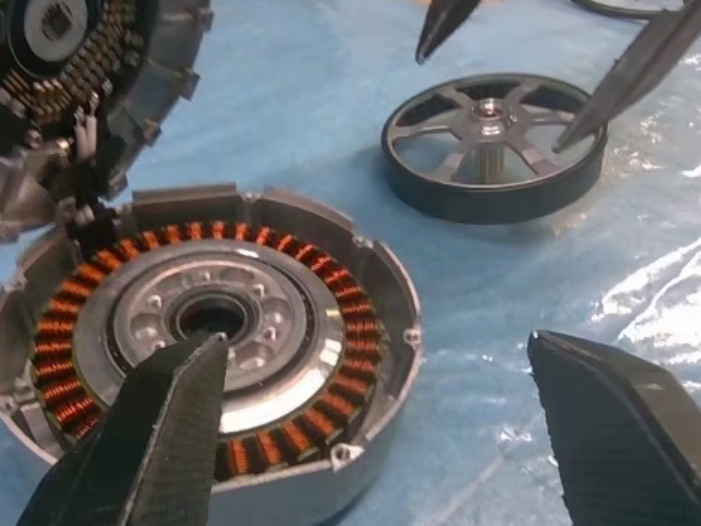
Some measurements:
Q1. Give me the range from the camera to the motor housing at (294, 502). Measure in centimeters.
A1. 10.6 centimeters

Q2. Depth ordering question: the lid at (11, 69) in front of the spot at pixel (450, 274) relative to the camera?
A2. Yes

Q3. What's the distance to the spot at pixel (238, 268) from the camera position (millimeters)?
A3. 137 millimeters

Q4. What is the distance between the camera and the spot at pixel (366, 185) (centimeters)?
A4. 22.3 centimeters

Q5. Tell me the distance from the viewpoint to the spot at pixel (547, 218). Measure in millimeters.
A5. 218 millimeters

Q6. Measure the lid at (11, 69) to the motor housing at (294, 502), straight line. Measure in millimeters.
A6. 98 millimeters

